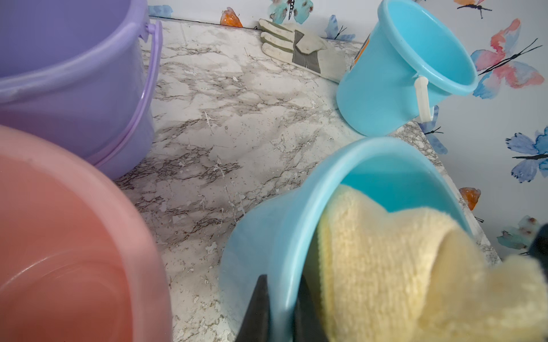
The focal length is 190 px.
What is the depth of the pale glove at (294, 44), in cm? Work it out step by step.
Actual size ≈ 24.9 cm
Edges: (262, 32), (345, 64)
Size in pixels = sqrt((345 - 262)^2 + (64 - 32)^2) = 89 px
Distance = focal length * actual size / size in pixels = 190 * 24.9 / 89 = 53.2 cm
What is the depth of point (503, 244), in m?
0.522
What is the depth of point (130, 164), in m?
0.242
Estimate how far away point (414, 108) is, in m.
0.347
